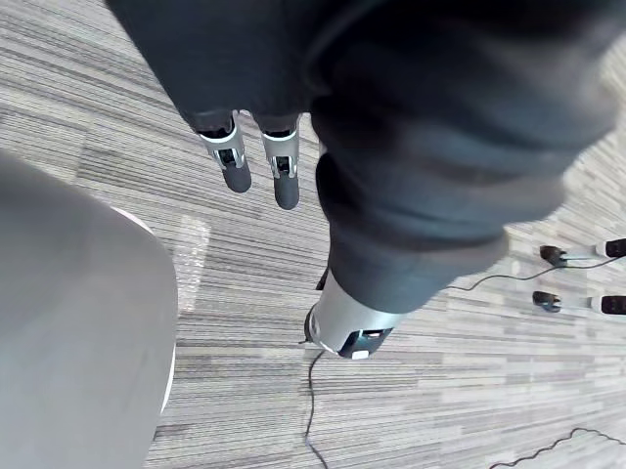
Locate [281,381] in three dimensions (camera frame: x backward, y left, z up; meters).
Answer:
(-0.658, 0.088, -0.303)

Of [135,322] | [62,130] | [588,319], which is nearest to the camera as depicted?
[135,322]

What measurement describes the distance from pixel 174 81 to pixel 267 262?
0.597 metres

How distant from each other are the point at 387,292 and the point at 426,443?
984 mm

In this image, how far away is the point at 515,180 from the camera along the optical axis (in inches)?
2.39

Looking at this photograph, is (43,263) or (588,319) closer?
(43,263)

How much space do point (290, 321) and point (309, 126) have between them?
474 millimetres

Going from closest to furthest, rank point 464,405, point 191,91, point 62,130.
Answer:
1. point 191,91
2. point 62,130
3. point 464,405

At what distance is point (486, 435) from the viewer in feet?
3.192

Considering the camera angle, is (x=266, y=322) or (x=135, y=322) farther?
(x=266, y=322)

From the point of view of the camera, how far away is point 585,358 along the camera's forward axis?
52.35 inches

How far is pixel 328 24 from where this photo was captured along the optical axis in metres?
0.054

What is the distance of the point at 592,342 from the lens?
1371 mm

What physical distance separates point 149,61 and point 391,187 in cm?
6.4

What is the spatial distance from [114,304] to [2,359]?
4.2 centimetres

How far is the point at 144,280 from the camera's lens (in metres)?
0.159

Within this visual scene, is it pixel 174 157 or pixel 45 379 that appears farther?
pixel 174 157

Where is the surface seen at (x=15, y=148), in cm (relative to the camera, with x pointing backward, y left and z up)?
(-46.9, 48.9, 15.6)

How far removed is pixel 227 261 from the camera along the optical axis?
62.0 centimetres

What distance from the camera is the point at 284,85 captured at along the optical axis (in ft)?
0.243

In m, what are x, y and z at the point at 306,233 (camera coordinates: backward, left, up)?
(-0.711, 0.034, 0.029)

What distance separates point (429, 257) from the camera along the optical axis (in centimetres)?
7.2
